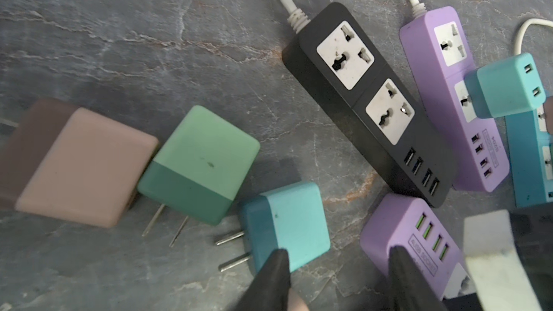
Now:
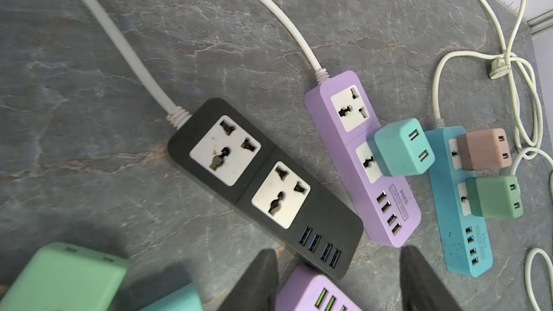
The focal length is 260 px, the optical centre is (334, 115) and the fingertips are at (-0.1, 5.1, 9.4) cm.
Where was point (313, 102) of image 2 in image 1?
[412, 35]
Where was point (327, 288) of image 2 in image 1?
[425, 214]
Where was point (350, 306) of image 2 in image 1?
[446, 236]
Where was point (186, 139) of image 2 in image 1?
[312, 35]
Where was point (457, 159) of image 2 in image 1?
[543, 122]
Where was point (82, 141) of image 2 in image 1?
[216, 26]
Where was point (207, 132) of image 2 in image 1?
[330, 33]
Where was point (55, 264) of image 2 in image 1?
[208, 120]
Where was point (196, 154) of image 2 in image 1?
[322, 51]
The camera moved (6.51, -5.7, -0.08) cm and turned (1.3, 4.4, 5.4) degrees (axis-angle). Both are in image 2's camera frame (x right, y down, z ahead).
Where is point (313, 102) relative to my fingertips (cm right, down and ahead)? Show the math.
Match in image 1: (412, 35)
Lens distortion: small
With the camera's turn undone = (412, 35) rotated by (-1.3, -4.4, -5.4) degrees = (383, 37)
Disparity in x = 383 - 313 = 70 px
Pixels from centre = 383 - 334 = 49 px
Depth = (focal length * move right - pixels from centre * move ahead) / disparity = (260 * 6.51 - 49 * (-0.08)) / 70 = (1692.6 - (-3.92)) / 70 = 1696.52 / 70 = 24.2 cm
Right of the camera = (x - centre x) * depth / focal length = (313 - 334) * 24.2 / 260 = -2.0 cm
Down from the camera = (y - centre y) * depth / focal length = (102 - 115) * 24.2 / 260 = -1.2 cm
From the fingertips = (right, down, depth) - fingertips = (-2.0, -1.2, 24.2) - (-0.1, 5.1, 9.4) = (-1.9, -6.3, 14.8) cm
Between the fingers? no
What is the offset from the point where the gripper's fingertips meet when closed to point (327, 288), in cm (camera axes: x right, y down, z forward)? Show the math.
Match in image 1: (425, 214)
Lens distortion: small
With the camera's turn undone = (425, 214) rotated by (-1.3, -4.4, -5.4) degrees = (413, 210)
Disparity in x = 413 - 327 = 86 px
Pixels from centre = 413 - 334 = 79 px
Depth = (focal length * move right - pixels from centre * move ahead) / disparity = (260 * 6.51 - 79 * (-0.08)) / 86 = (1692.6 - (-6.32)) / 86 = 1698.92 / 86 = 19.8 cm
Right of the camera: about -0.6 cm
Down from the camera: about 12.4 cm
From the fingertips = (right, down, depth) - fingertips = (-0.6, 12.4, 19.8) - (-0.1, 5.1, 9.4) = (-0.5, 7.3, 10.4) cm
Between the fingers? no
